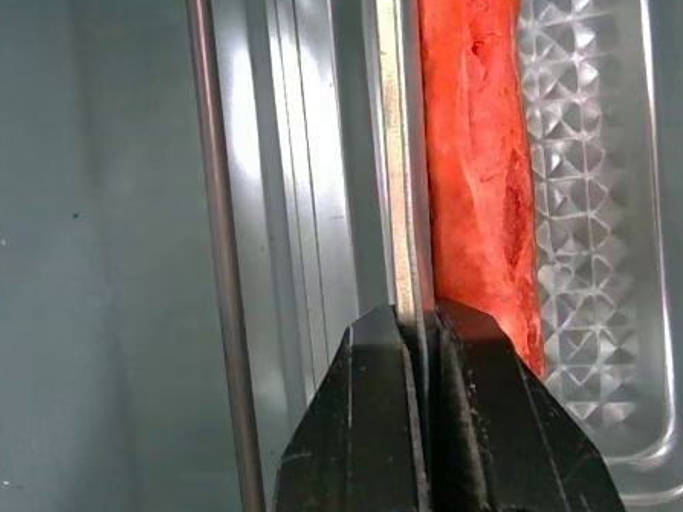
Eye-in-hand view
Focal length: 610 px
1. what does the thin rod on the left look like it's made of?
It looks like metal.
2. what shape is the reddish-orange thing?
It's long and roughly cylindrical, like a thick stick.
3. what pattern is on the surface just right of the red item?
It has a raised grid of small faceted pyramid or diamond shapes.
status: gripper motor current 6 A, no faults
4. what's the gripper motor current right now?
The gripper motor current is 6 A.
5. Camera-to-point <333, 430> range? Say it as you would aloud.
six centimetres
